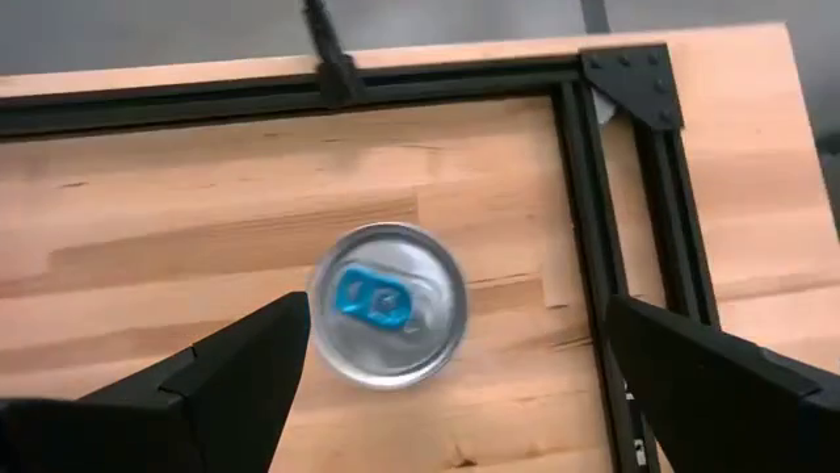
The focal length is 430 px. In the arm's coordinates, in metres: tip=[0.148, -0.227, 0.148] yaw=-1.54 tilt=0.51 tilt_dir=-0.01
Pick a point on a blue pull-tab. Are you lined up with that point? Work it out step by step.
Blue pull-tab: pixel (372, 296)
Spot straight below the gripper: (458, 307)
Offset right in the picture: about -0.027 m
Offset up in the picture: about 0.004 m
Picture right, in the arm's axes = (cos(yaw), sin(yaw)) = (cos(-1.54), sin(-1.54)) = (0.031, -1.000)
Picture up, in the arm's axes = (-sin(yaw), cos(yaw)) = (1.000, 0.031)
Move = offset right * picture right + offset up * picture up = -0.027 * (0.031, -1.000) + 0.004 * (1.000, 0.031) = (0.003, 0.027) m
Goal = tip + move = (0.148, -0.227) + (0.003, 0.027) = (0.151, -0.200) m
Length of the move = sqrt(0.003^2 + 0.027^2) = 0.027 m
Lined up (within 0.02 m)? 0.027 >= 0.02, so no
